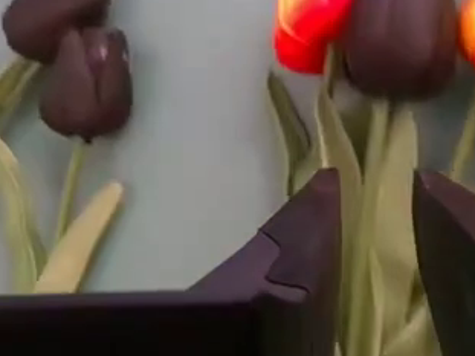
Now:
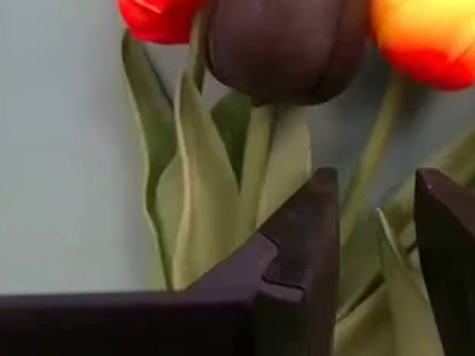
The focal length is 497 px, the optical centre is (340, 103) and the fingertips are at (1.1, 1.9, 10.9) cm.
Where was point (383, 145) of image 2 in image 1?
[474, 138]
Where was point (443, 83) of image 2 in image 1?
out of view
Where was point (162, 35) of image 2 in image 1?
[303, 64]
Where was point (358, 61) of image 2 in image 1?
[452, 69]
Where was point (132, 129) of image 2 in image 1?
[272, 145]
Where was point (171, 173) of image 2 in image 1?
[306, 172]
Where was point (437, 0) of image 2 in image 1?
out of view
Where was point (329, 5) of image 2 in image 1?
[429, 25]
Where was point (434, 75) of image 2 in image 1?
out of view
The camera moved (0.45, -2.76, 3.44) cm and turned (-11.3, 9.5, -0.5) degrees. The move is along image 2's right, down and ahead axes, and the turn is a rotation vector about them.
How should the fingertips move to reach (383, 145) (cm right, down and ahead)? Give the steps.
Match in image 1: (474, 138)
Lens distortion: small
With the camera's turn undone = (474, 138) rotated by (11.3, -9.5, 0.5) degrees = (389, 41)
Disparity in y = 41 - 145 = -104 px
Pixels from centre = 41 - 103 = -62 px
Depth = (focal length * move down - pixels from centre * move ahead) / disparity = (497 * (-2.76) - (-62) * 3.44) / (-104) = (-1371.72 - (-213.28)) / (-104) = -1158.44 / (-104) = 11.1 cm
Right of the camera = (x - centre x) * depth / focal length = (383 - 340) * 11.1 / 497 = 1.0 cm
Down from the camera = (y - centre y) * depth / focal length = (145 - 103) * 11.1 / 497 = 0.9 cm
From the fingertips = (right, down, depth) - fingertips = (1.0, 0.9, 11.1) - (1.1, 1.9, 10.9) = (-0.1, -1.0, 0.2) cm
Between the fingers? maybe
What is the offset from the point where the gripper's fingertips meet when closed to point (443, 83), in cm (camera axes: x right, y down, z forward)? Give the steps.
Match in image 1: out of view, so can't triangulate
Depth ~ 10.2 cm
Right of the camera = (x - centre x) * depth / focal length = (443 - 340) * 10.2 / 497 = 2.1 cm
Down from the camera = (y - centre y) * depth / focal length = (83 - 103) * 10.2 / 497 = -0.4 cm
From the fingertips = (right, down, depth) - fingertips = (2.1, -0.4, 10.2) - (1.1, 1.9, 10.9) = (1.0, -2.3, -0.7) cm
Between the fingers? no
